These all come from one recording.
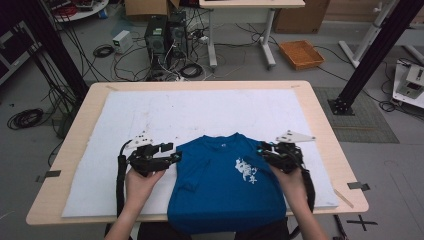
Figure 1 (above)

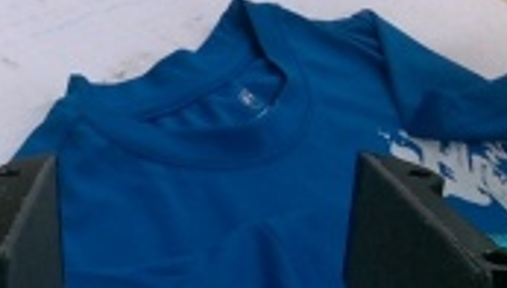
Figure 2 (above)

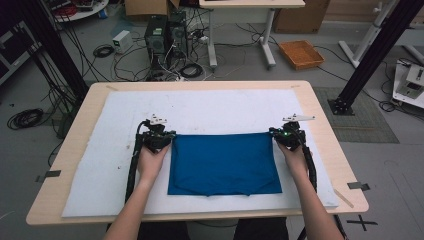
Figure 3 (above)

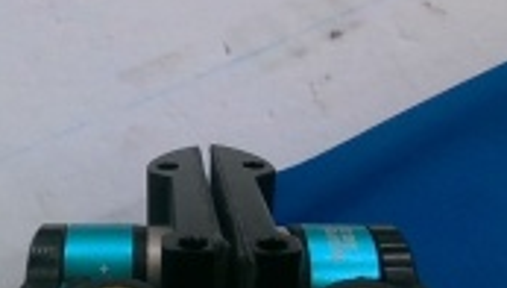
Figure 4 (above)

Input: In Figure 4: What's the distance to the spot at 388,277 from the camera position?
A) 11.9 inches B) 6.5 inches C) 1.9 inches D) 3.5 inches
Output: D)
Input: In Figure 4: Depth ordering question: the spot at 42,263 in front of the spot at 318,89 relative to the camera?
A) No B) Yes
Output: B)
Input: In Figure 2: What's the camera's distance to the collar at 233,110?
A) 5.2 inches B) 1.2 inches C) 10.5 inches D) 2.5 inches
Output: C)
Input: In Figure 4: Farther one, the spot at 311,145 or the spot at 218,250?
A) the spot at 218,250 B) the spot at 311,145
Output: B)
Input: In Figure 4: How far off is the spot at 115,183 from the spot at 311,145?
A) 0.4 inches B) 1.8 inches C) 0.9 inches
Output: B)
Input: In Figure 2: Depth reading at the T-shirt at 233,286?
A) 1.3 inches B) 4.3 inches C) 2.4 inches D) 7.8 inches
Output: D)
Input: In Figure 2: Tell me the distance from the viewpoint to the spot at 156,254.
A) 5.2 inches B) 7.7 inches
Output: B)
